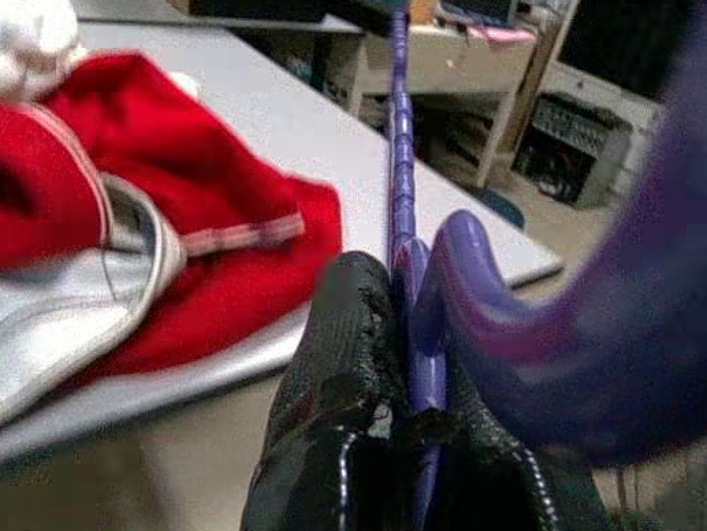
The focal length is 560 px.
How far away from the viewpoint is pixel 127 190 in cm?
27.4

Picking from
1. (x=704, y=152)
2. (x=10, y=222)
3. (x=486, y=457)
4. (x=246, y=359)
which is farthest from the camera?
(x=246, y=359)

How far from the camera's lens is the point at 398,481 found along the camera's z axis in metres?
0.059

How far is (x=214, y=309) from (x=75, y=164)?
0.101 m

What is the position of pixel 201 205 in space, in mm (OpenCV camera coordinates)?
(-91, -36, 327)

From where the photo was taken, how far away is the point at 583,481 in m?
0.060

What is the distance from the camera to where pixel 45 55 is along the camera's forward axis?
0.870ft

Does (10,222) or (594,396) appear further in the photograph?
(10,222)

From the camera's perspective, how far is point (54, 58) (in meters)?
0.272

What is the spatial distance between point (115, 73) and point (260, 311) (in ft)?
0.547

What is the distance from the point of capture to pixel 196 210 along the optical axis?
12.69 inches

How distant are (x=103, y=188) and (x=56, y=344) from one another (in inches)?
3.14

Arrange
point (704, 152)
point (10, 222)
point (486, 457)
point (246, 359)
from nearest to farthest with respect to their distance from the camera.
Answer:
point (704, 152) < point (486, 457) < point (10, 222) < point (246, 359)

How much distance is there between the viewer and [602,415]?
1.80 inches

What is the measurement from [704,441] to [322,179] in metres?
0.451

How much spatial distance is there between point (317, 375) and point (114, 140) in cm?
27.9

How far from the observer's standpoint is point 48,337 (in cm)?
23.4

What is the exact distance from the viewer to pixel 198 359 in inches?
11.41

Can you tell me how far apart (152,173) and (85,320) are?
100 mm

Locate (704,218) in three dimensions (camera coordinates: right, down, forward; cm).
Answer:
(2.5, -0.3, 3.9)

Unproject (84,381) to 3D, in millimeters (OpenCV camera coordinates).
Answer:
(-127, 54, 259)

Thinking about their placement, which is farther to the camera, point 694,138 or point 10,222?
point 10,222

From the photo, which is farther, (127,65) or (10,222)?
(127,65)
